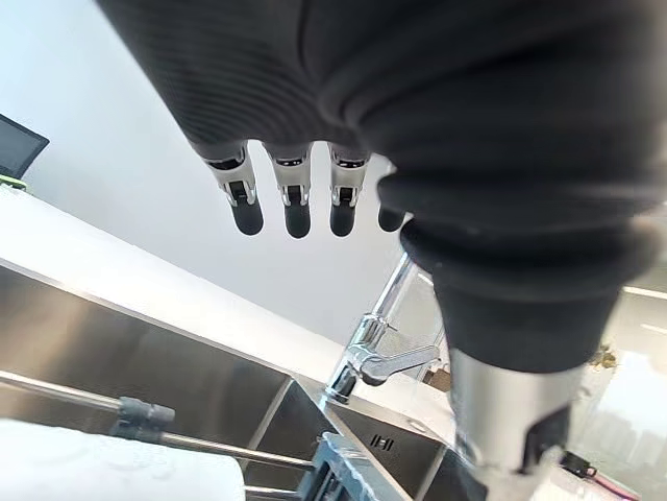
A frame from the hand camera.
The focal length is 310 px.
Operator: Need to know the nearer one: the white cup at (94, 466) or point (540, 372). Return JSON.
Robot: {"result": "point (540, 372)"}
Operator: How far away from the viewer does point (576, 25) sit? (in inches) Return JSON.
Robot: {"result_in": 1.4}
Operator: Give the 3D distance separating the white cup at (94, 466) and point (362, 366). (in inches) Return JSON.
Robot: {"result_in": 13.0}
Operator: I'm wondering how far point (133, 391) is from point (265, 71). (in inches) Return JSON.
Robot: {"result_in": 14.0}
Operator: How far does point (265, 71) lie from the point of view of this shot? (in inches) Return JSON.
Robot: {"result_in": 2.6}
Operator: Which is closer to the camera if you compare point (237, 84) and point (133, 391)? Return JSON.
Robot: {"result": "point (237, 84)"}
Operator: Determine the distance from point (237, 84) to point (425, 479). (in inches) Return JSON.
Robot: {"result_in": 24.7}
